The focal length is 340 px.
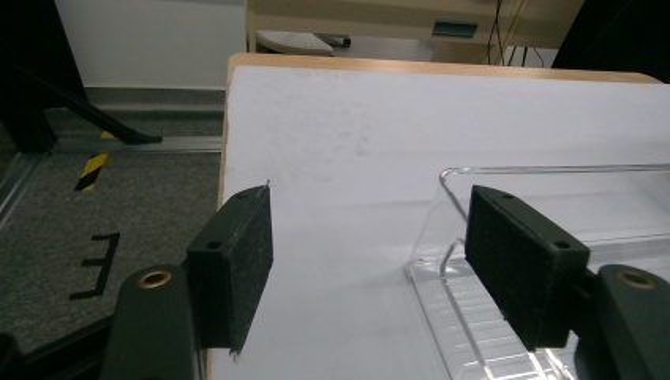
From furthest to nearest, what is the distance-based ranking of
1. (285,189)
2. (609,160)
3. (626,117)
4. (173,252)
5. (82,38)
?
1. (82,38)
2. (173,252)
3. (626,117)
4. (609,160)
5. (285,189)

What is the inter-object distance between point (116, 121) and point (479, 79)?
1.145 meters

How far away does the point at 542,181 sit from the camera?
323 millimetres

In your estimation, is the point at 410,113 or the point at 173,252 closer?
the point at 410,113

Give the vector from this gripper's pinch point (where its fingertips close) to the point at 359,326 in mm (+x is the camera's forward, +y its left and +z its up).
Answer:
(78, -4, -69)

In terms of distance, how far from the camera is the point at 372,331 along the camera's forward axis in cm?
19.1

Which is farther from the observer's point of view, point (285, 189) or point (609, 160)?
point (609, 160)

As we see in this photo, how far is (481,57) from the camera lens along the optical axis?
5.411ft

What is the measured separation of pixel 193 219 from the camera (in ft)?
3.279

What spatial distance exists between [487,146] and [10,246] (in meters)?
1.117

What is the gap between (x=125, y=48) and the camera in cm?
124.2

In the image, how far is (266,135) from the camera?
1.041 ft

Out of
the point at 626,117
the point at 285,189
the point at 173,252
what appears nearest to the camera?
the point at 285,189

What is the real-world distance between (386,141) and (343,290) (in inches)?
6.82

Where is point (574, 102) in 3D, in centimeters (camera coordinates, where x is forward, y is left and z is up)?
(46.4, -32.6, 12.0)

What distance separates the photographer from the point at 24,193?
0.990 m

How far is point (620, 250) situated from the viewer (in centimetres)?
26.3

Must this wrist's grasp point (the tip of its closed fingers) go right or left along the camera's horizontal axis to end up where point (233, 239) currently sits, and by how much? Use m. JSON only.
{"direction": "left", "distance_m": 0.031}

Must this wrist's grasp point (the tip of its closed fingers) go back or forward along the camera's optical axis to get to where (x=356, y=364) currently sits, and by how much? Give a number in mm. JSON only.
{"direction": "forward", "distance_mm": 63}

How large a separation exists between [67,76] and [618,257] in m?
1.335

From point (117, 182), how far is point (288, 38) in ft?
3.865

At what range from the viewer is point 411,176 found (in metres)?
0.300

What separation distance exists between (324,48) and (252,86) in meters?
1.581

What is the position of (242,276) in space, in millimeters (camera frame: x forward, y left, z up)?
(76, 21, -19)

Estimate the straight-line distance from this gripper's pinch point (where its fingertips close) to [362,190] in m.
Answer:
0.165

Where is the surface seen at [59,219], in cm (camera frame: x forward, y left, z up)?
(93.8, 76.1, -7.9)

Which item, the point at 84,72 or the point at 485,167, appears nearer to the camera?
the point at 485,167
